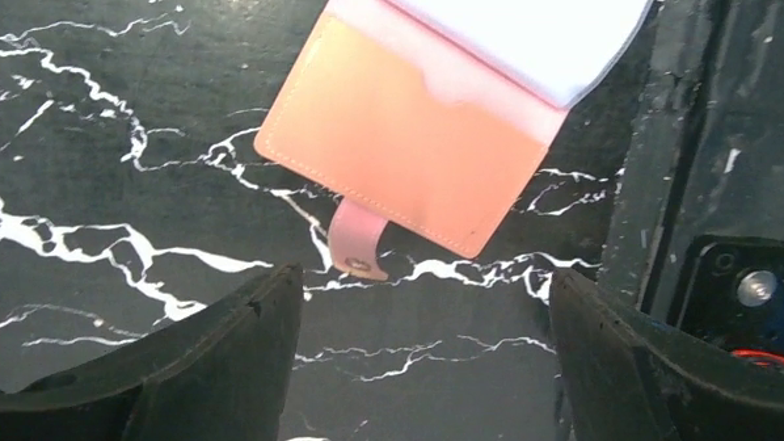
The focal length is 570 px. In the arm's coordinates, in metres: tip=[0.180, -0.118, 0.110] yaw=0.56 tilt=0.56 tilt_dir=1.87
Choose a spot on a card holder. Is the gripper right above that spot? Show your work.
Card holder: at (401, 122)
Where the gripper would land: (392, 182)
Gap right in the image ≈ 0.005 m
Gap up in the image ≈ 0.024 m
Image right, in the arm's axes = (cos(yaw), sin(yaw)) = (cos(0.56), sin(0.56)) = (0.847, 0.531)
Image up, in the arm's axes = (-sin(yaw), cos(yaw)) = (-0.531, 0.847)
Move = gap right × image right + gap up × image up = 0.005 × (0.847, 0.531) + 0.024 × (-0.531, 0.847) = (-0.009, 0.023) m
New position = tip + move = (0.180, -0.118) + (-0.009, 0.023) = (0.171, -0.095) m
Distance to move = √((-0.009)² + 0.023²) = 0.025 m
Lined up (within 0.02 m)? 0.025 ≥ 0.02, so no
